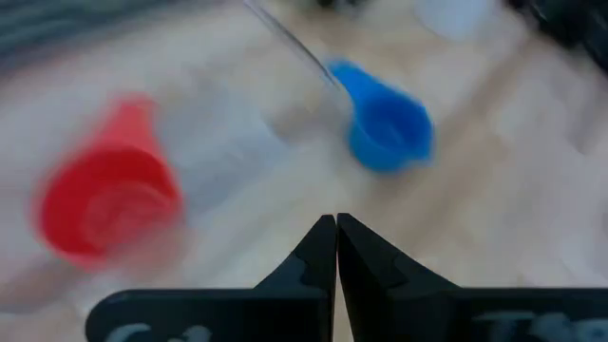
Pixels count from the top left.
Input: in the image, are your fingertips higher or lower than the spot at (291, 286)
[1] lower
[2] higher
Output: 2
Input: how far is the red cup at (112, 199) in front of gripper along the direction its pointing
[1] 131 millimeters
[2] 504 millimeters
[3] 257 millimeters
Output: 1
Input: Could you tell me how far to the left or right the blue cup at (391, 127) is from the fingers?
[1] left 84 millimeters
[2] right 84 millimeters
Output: 2
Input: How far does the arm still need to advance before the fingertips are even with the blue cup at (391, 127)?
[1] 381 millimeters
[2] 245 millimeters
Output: 2
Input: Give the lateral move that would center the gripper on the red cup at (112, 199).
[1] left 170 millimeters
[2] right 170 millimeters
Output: 1
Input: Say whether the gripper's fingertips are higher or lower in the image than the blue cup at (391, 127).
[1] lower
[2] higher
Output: 1
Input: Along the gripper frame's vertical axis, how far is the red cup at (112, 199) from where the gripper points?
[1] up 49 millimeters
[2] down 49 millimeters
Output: 2
